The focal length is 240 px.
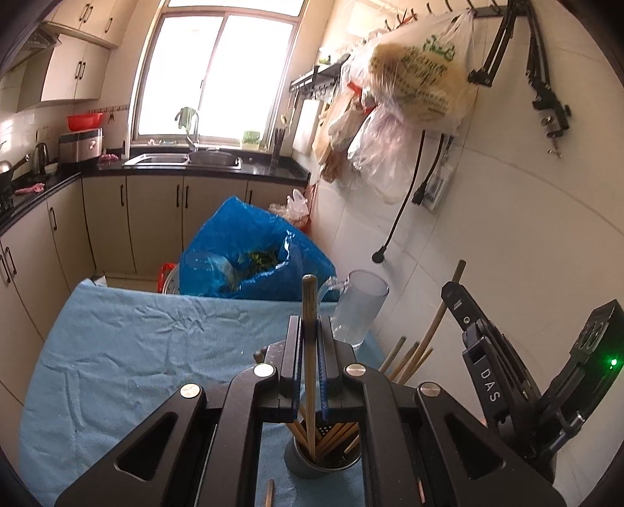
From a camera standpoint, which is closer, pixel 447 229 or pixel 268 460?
pixel 268 460

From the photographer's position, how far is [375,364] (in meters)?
0.442

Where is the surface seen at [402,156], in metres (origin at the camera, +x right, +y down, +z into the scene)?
(0.236, -0.266, 0.541)

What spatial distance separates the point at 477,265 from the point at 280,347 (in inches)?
17.58

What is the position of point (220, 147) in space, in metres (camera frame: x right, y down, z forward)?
(-0.670, -0.845, 1.556)

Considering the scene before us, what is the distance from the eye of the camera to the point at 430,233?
1.669 ft

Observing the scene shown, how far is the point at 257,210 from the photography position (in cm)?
70.6

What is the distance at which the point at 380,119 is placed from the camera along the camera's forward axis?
49.6cm

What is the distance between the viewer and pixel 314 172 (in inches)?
50.02

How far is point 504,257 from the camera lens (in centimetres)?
32.7

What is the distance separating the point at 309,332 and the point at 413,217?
54.0 centimetres

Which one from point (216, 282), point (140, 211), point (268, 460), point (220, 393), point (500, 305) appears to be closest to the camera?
point (220, 393)

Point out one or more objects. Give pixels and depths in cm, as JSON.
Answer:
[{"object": "holder", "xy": [320, 454], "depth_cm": 21.9}, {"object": "glossy blue bag", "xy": [250, 250], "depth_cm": 76.5}, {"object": "cloth", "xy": [117, 351], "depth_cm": 29.8}]

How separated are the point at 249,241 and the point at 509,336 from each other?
2.393ft

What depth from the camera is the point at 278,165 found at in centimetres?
161.0

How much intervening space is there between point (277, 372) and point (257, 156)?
185.6 cm

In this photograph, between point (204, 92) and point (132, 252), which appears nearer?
point (132, 252)

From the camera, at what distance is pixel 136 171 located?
1.010 metres
